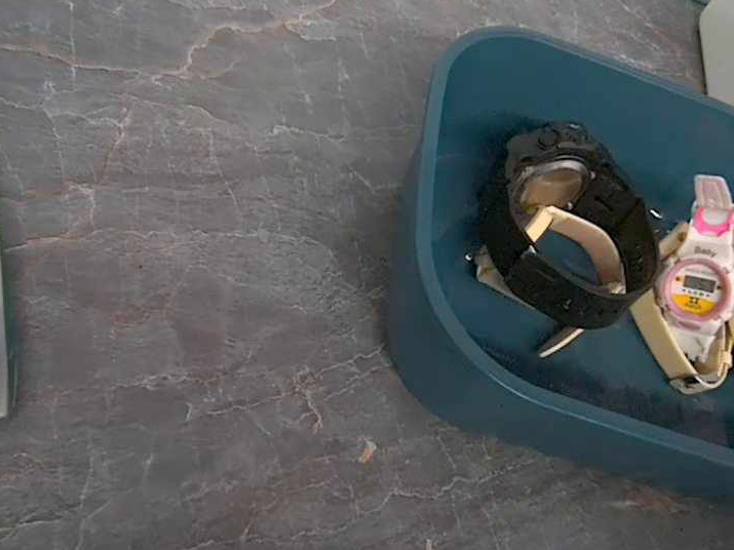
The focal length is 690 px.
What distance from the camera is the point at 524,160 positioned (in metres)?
0.299

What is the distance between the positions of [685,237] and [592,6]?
199mm

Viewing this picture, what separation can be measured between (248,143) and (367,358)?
0.108m

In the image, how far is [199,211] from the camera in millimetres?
289

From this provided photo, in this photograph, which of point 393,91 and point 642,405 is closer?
point 642,405

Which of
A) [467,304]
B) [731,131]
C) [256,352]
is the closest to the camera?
[256,352]

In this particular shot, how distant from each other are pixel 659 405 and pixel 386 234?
0.143 metres

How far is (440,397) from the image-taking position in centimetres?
25.6

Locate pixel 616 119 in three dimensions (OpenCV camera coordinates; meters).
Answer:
(0.116, -0.068, 0.332)

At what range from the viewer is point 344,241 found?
0.307 m

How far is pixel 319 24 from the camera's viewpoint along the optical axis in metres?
0.365

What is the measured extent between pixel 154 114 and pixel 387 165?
0.111 metres

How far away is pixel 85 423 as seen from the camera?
23.5cm

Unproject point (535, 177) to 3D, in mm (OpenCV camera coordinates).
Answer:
(72, -40, 304)

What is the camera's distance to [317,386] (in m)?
0.270

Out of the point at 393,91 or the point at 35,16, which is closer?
the point at 35,16

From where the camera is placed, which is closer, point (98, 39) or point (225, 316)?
point (225, 316)

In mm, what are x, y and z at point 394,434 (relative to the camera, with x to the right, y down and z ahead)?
(10, 59, 272)

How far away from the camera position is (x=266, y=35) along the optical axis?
0.350 metres

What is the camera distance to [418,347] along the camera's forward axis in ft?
0.813

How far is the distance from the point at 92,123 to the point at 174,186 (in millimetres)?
44

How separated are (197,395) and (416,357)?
0.082 metres

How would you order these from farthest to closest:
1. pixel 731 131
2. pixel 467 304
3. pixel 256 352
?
pixel 731 131
pixel 467 304
pixel 256 352
